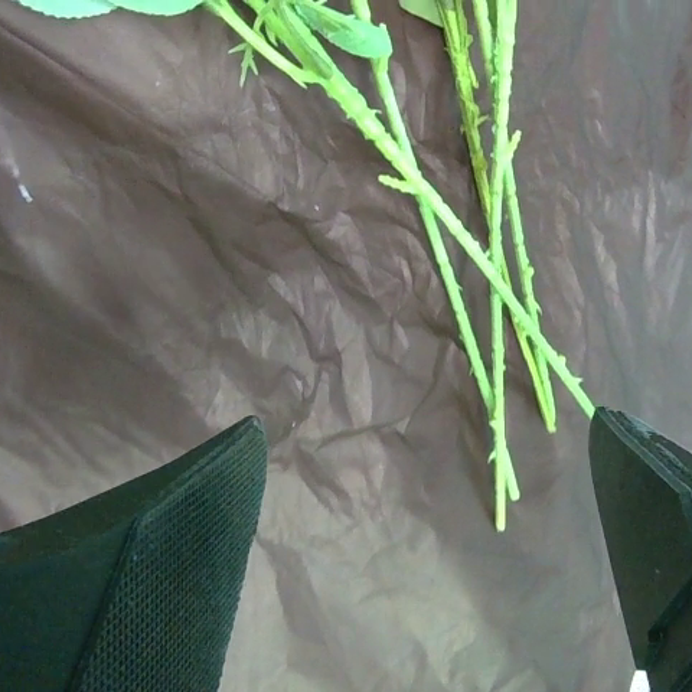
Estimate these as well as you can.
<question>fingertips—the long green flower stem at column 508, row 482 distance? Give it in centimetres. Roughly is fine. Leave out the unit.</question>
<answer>17</answer>
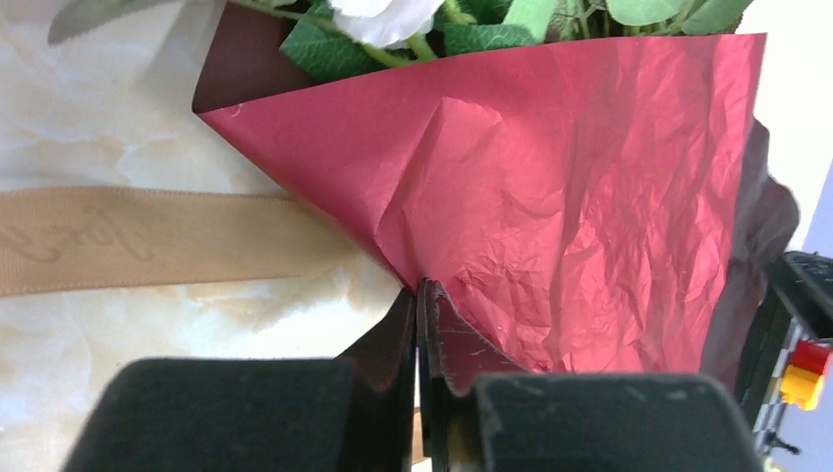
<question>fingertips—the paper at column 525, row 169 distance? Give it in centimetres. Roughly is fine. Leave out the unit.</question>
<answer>6</answer>
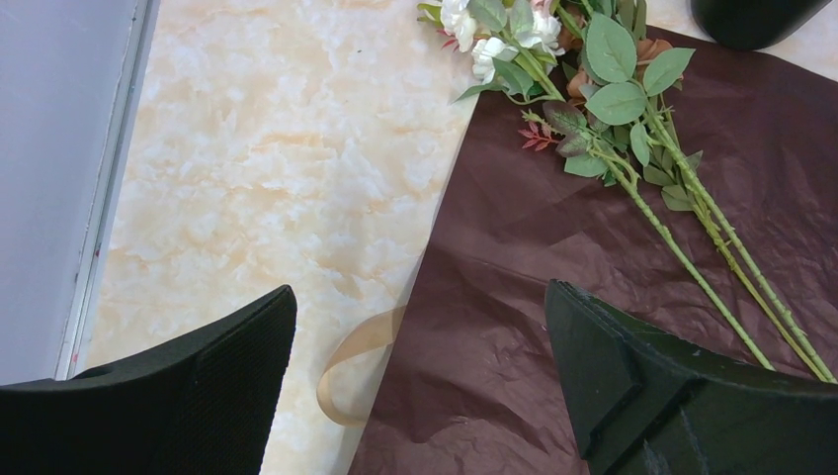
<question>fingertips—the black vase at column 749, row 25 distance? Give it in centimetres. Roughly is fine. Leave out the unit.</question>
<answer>40</answer>
